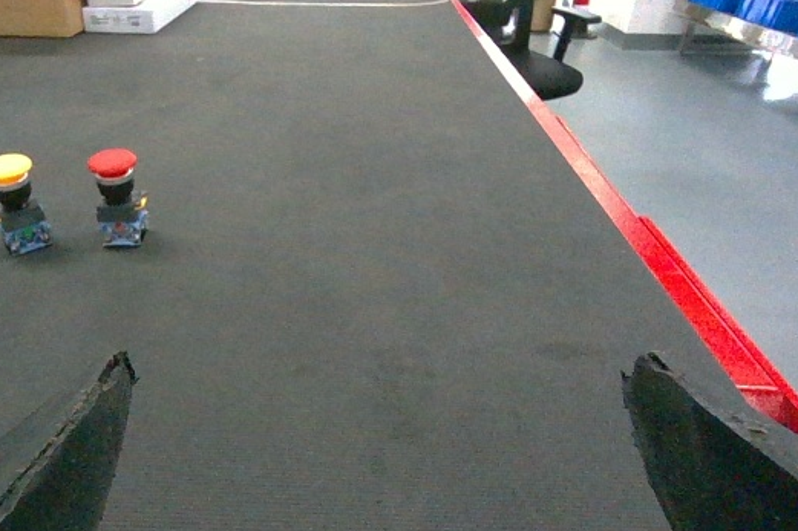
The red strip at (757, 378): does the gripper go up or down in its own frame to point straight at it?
Move down.
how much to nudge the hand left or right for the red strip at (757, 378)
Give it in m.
Maybe 0.279 m to the right.
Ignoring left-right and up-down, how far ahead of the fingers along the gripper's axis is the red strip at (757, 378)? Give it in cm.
Roughly 22.8 cm.
